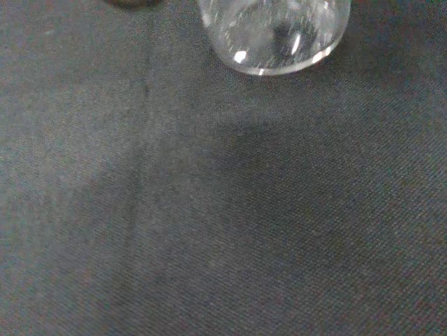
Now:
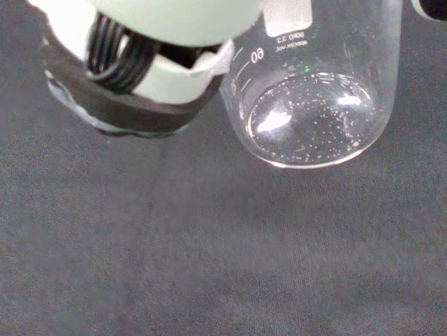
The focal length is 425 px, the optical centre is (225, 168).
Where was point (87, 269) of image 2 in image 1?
[93, 177]
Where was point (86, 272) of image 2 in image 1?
[92, 180]
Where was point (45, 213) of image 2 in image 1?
[40, 130]
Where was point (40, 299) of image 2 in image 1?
[51, 217]
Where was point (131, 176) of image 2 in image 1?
[122, 70]
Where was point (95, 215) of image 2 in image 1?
[91, 121]
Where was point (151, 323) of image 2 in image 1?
[169, 218]
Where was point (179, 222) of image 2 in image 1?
[182, 108]
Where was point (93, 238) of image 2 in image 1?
[93, 144]
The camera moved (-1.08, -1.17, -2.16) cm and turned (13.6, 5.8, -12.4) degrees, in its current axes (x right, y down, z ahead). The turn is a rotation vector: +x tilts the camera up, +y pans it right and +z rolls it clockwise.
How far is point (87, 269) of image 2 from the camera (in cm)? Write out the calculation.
Same point in image 1: (93, 177)
Lens distortion: small
With the camera's turn undone = (93, 177) rotated by (-13.6, -5.8, 12.4) degrees = (30, 246)
Shift in x = 30 - 87 = -57 px
Pixels from centre = 30 - 225 = -195 px
Depth = (focal length * move right - pixels from centre * move ahead) / shift = (425 * (-1.08) - (-195) * (-2.16)) / (-57) = (-459 - 421.2) / (-57) = -880.2 / (-57) = 15.4 cm
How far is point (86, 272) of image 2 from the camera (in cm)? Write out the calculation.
Same point in image 1: (92, 180)
Lens distortion: small
With the camera's turn undone = (92, 180) rotated by (-13.6, -5.8, 12.4) degrees = (28, 249)
Shift in x = 28 - 86 = -58 px
Pixels from centre = 28 - 225 = -197 px
Depth = (focal length * move right - pixels from centre * move ahead) / shift = (425 * (-1.08) - (-197) * (-2.16)) / (-58) = (-459 - 425.52) / (-58) = -884.52 / (-58) = 15.3 cm
